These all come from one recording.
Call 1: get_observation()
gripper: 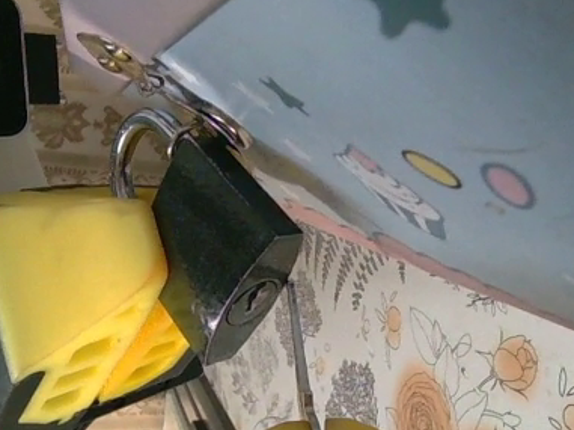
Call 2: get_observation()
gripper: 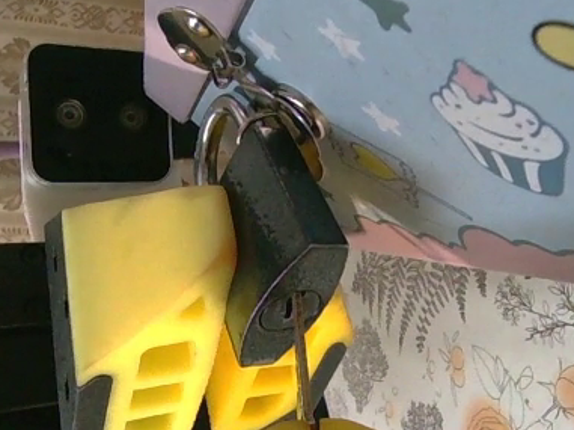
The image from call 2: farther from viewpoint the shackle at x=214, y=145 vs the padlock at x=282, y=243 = shackle
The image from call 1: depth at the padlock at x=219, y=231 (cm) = 10
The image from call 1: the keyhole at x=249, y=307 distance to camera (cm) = 11
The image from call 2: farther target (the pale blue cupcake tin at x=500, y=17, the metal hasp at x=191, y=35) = metal hasp
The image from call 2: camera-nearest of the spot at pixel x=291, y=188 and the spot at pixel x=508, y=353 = spot at pixel x=291, y=188
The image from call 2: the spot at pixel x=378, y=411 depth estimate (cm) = 33
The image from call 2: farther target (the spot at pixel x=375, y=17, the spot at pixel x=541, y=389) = spot at pixel x=541, y=389
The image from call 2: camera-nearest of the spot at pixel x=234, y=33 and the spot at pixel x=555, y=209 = spot at pixel x=555, y=209
